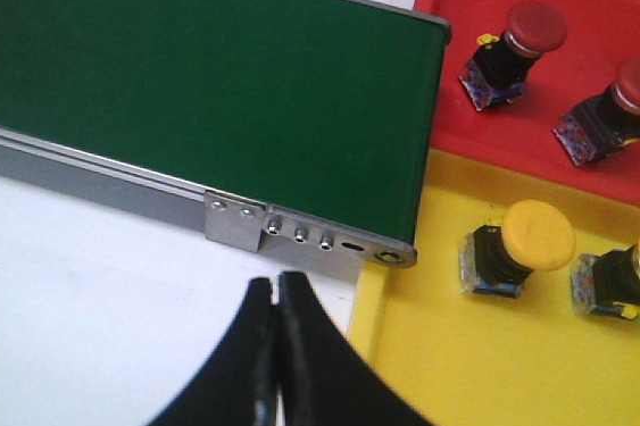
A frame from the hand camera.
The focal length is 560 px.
Looking at the red button at pixel (538, 26), how wide is it, in centimeters? 3.6 centimetres
Looking at the yellow button at pixel (538, 233), how wide is it, in centimeters? 3.7 centimetres
Is it the red button at pixel (538, 26) or the yellow button at pixel (538, 233) that's farther from the camera? the red button
